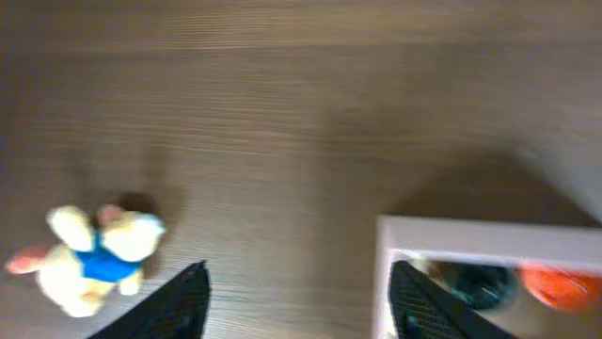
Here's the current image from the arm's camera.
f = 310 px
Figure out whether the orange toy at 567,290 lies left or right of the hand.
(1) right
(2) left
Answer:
(1)
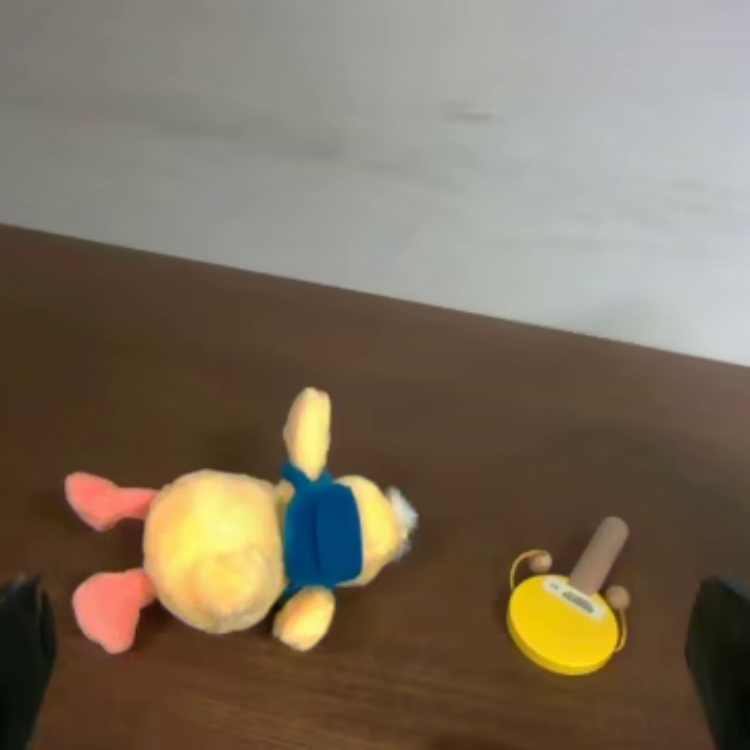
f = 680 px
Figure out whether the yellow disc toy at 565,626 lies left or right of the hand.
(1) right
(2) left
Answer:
(1)
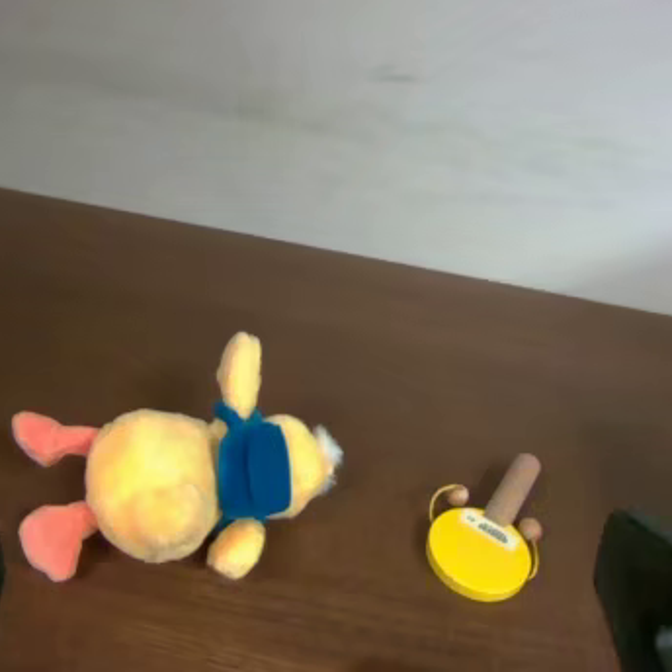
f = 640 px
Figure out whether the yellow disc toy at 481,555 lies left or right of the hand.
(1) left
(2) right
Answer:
(2)
